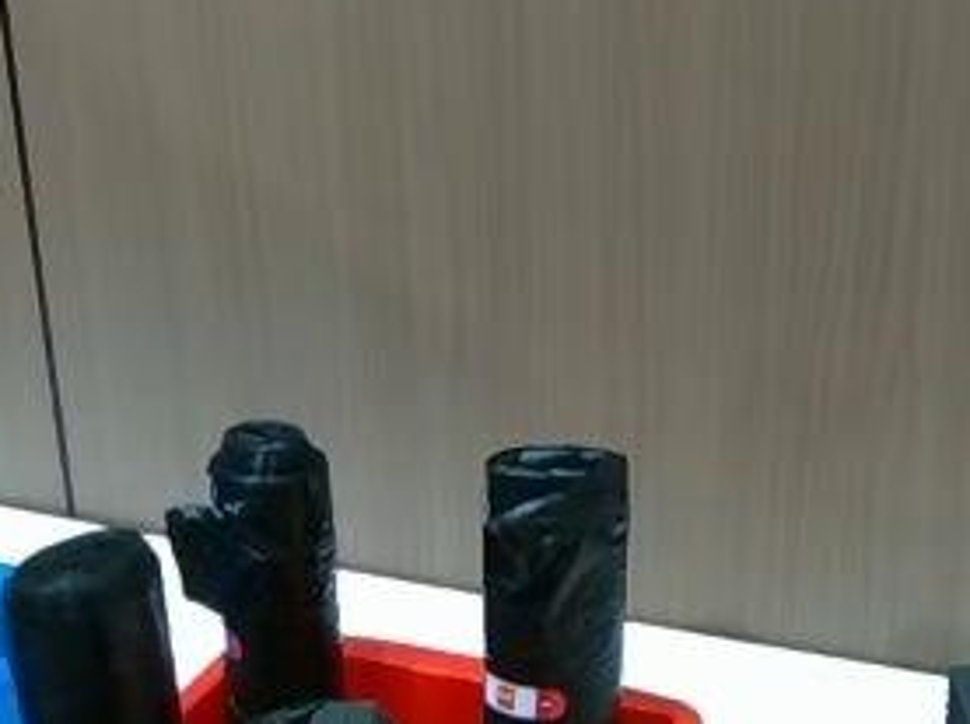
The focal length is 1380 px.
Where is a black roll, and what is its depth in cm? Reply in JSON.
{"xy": [551, 494], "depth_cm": 41.8}
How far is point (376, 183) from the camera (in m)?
0.62
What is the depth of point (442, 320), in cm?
63.6
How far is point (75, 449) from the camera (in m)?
0.72
